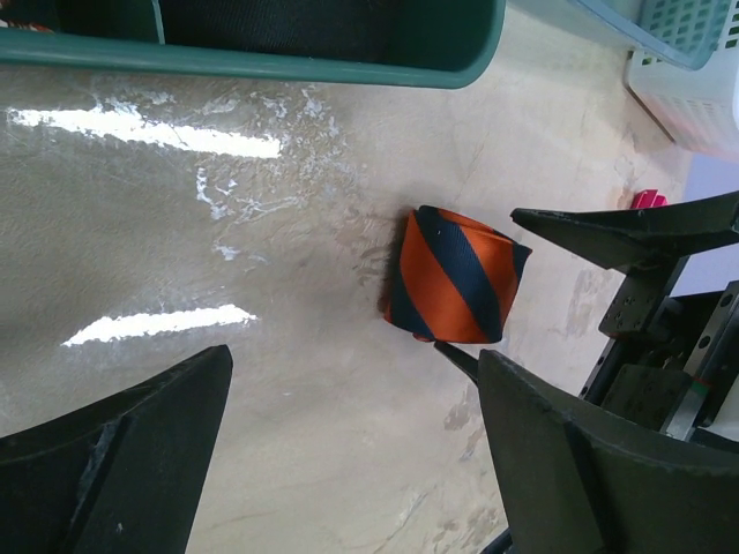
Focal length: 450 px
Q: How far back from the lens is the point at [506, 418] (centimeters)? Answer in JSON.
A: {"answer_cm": 11.5}
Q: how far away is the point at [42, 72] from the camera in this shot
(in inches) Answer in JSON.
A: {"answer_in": 5.4}
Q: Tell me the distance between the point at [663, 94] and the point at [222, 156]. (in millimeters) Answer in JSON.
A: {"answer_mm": 444}
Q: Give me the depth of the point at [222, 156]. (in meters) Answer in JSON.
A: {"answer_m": 0.183}
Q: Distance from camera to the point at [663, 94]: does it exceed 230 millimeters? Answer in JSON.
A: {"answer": true}
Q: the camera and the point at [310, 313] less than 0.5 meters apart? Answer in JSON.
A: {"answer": true}
